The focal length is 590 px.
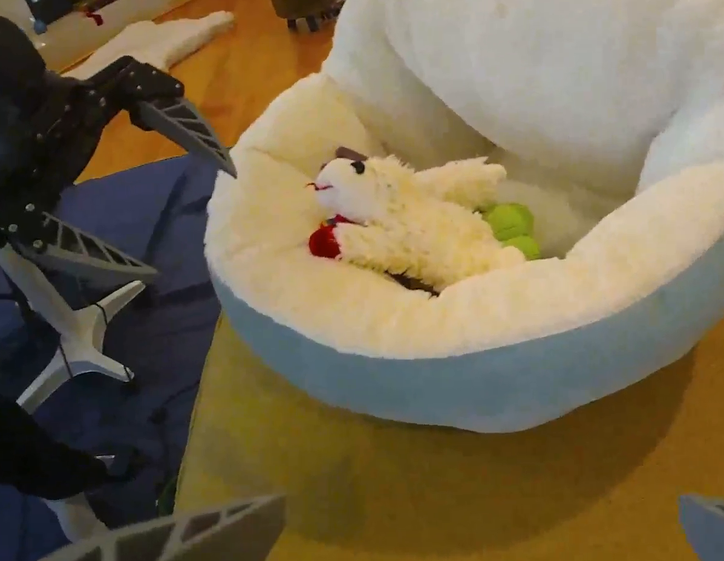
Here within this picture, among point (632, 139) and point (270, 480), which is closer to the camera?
point (632, 139)

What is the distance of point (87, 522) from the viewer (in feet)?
4.281

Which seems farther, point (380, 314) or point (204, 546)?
point (380, 314)

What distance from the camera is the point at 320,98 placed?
620mm

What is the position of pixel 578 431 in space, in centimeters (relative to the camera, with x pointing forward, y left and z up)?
(45.7, -17.5, -12.4)

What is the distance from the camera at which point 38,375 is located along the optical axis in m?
1.738

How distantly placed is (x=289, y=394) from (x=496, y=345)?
313mm

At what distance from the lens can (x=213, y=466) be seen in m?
0.562

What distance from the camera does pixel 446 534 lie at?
0.435 m

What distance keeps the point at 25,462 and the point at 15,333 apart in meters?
0.880

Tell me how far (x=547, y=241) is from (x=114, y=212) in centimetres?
211.6

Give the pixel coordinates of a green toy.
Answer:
[509, 227]

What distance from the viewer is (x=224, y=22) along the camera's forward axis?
3.611 metres

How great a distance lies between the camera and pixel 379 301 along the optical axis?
1.231 feet

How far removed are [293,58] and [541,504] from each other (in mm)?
2988

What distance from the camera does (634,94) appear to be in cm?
40.4

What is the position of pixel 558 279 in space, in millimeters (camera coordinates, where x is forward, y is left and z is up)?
(329, -111, 3)

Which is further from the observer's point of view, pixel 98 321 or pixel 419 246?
pixel 98 321
